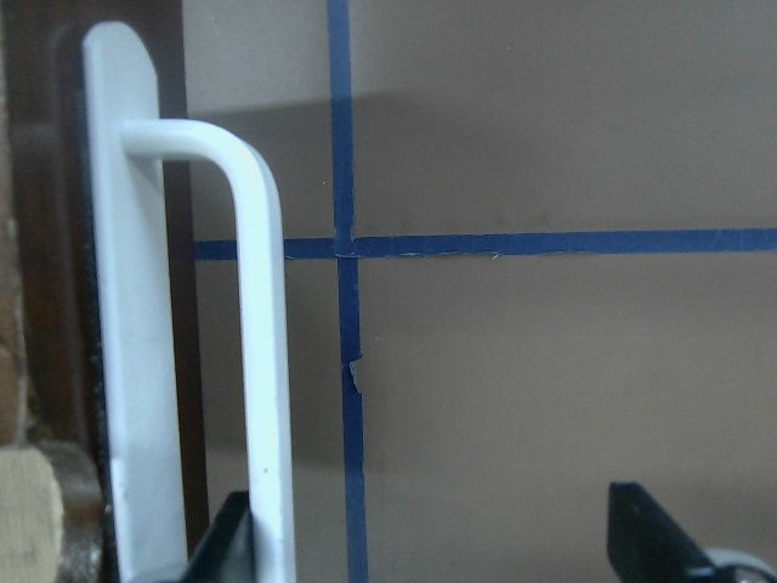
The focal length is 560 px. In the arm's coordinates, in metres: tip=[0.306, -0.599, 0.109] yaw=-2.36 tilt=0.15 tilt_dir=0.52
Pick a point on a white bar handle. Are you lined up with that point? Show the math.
White bar handle: pixel (130, 139)
Spot straight below the gripper: (450, 402)
Error right in the picture ≈ -0.072 m
Error up in the picture ≈ 0.098 m
Picture right, in the arm's axes = (cos(yaw), sin(yaw)) = (cos(-2.36), sin(-2.36)) = (-0.710, -0.704)
Picture up, in the arm's axes = (-sin(yaw), cos(yaw)) = (0.704, -0.710)
Move = error right × picture right + error up × picture up = -0.072 × (-0.710, -0.704) + 0.098 × (0.704, -0.710) = (0.120, -0.019) m
New position = tip + move = (0.306, -0.599) + (0.120, -0.019) = (0.426, -0.618) m
Length of the move = √(0.120² + (-0.019)²) = 0.121 m
Lined up (within 0.02 m)? 0.121 ≥ 0.02, so no
